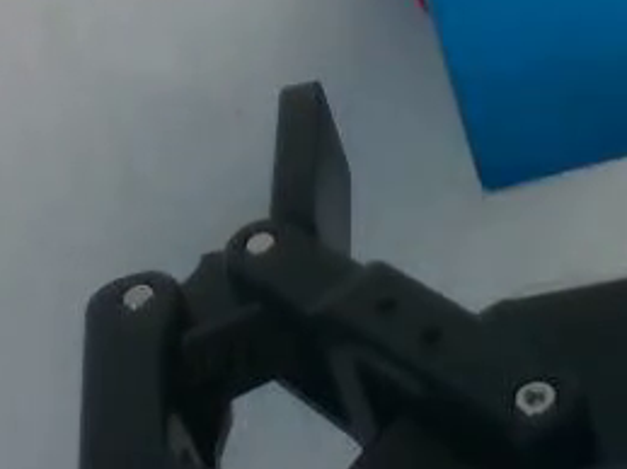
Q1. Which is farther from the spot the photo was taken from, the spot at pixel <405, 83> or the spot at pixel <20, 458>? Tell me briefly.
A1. The more distant is the spot at pixel <20, 458>.

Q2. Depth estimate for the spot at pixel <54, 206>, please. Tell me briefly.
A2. Somewhere near 381 mm.

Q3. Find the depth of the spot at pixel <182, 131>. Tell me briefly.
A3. Approximately 370 mm.

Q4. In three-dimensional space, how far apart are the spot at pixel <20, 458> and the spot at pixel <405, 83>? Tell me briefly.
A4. 159 mm

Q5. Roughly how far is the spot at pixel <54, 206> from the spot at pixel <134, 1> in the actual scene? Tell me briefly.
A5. Somewhere around 61 mm.

